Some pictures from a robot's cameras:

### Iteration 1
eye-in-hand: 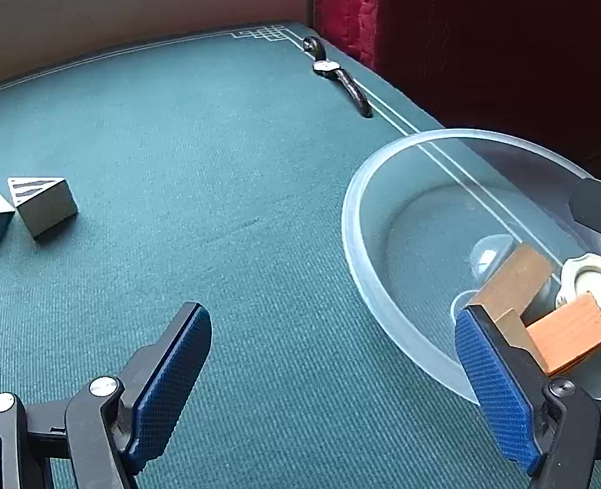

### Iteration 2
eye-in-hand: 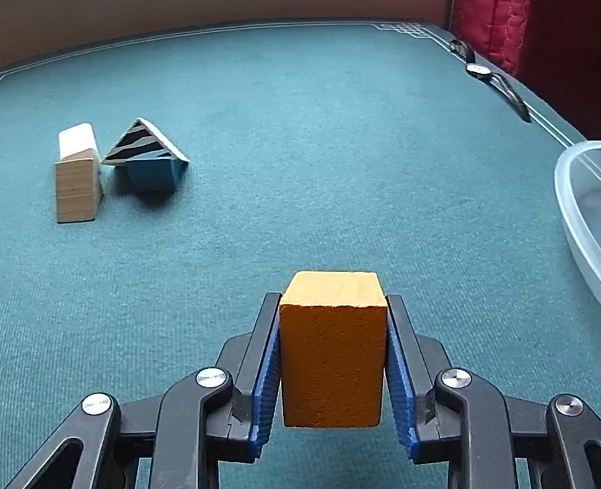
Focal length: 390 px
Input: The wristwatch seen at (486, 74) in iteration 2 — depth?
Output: 371 millimetres.
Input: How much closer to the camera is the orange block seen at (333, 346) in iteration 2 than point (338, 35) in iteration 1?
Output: 354 millimetres.
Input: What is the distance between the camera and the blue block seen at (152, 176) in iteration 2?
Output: 226 millimetres.
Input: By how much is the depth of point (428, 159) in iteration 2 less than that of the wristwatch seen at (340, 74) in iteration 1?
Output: 92 millimetres.
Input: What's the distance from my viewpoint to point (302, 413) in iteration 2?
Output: 107 millimetres.
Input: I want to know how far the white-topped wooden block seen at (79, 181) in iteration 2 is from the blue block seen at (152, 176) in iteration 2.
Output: 50 millimetres.
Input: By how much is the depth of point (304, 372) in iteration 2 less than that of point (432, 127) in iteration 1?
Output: 224 millimetres.
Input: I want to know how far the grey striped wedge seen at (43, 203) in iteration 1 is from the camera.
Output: 213 millimetres.
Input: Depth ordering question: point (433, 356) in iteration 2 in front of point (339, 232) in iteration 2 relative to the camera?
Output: Yes.
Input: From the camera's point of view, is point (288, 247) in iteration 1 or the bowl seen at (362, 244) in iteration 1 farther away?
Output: Point (288, 247) in iteration 1.
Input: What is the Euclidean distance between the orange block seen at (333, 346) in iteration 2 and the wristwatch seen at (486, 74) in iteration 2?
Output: 404 millimetres.
